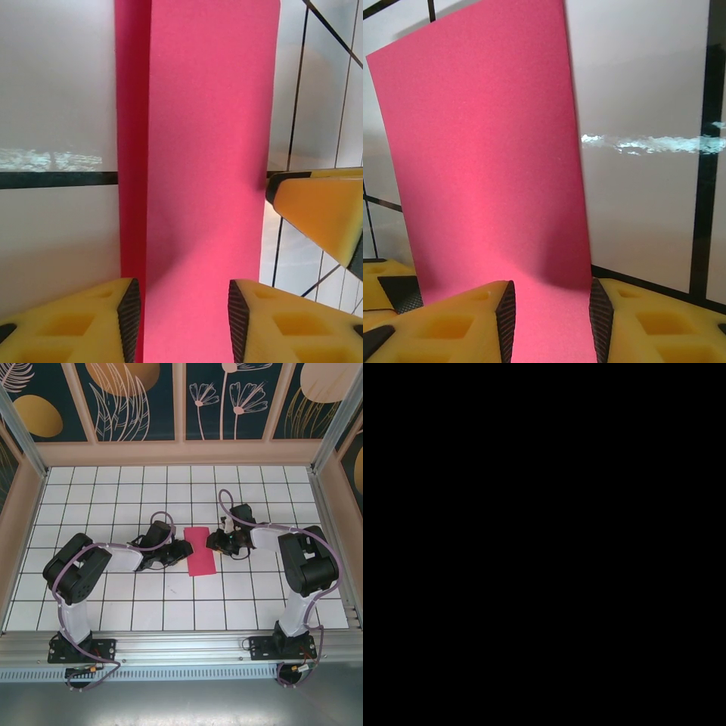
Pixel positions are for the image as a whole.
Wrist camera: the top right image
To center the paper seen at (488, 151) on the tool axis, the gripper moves 2.3 cm to the left and 3.6 cm up.
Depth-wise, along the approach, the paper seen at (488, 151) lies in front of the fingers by 3.2 cm.
